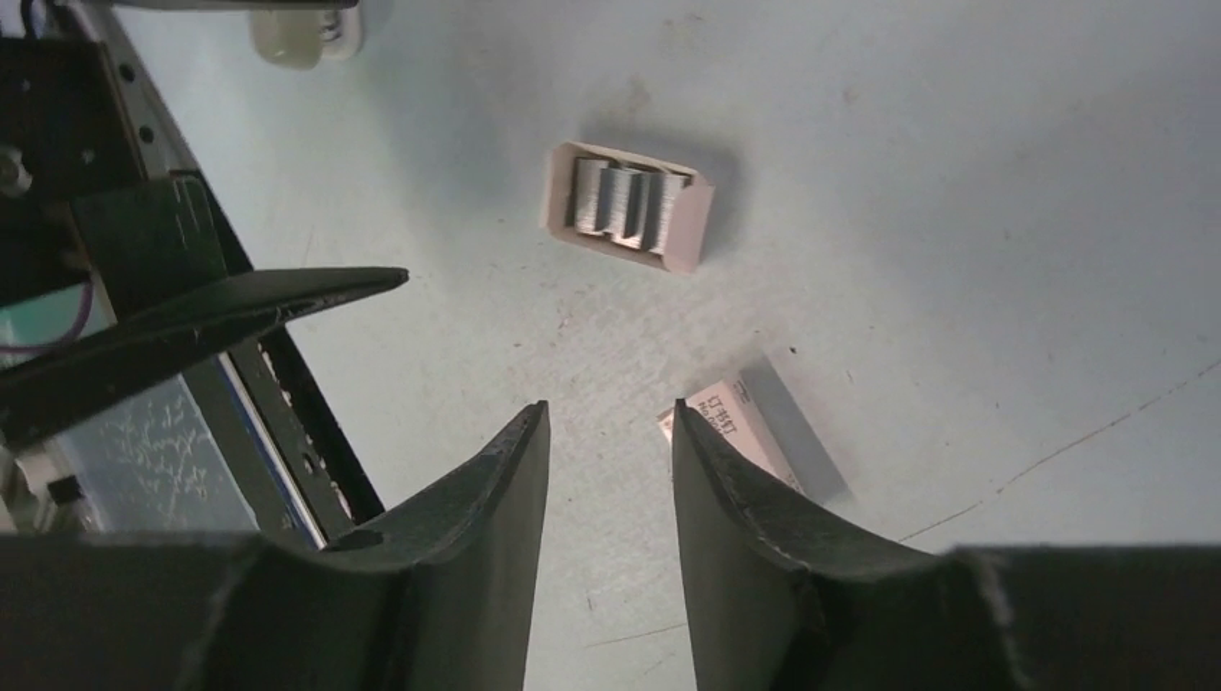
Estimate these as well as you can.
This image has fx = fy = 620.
- Not the length, the width: how wide is the small cardboard staple box near (693, 202)? Tell me briefly.
- Maybe 3.5 centimeters.
- What's the z-distance of the small cardboard staple box near (693, 202) from the camera? Tell me briefly.
- Looks like 19.1 centimeters.
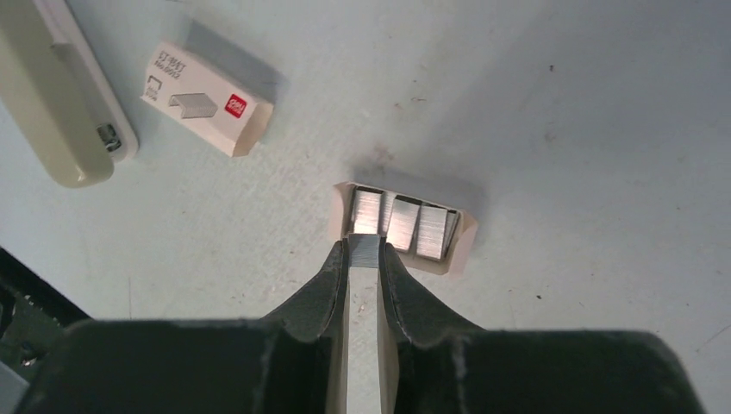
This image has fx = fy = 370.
- What's the z-distance of the small cardboard staple box near (191, 92) from the camera? Tell me briefly.
- Looks like 16.5 centimeters.
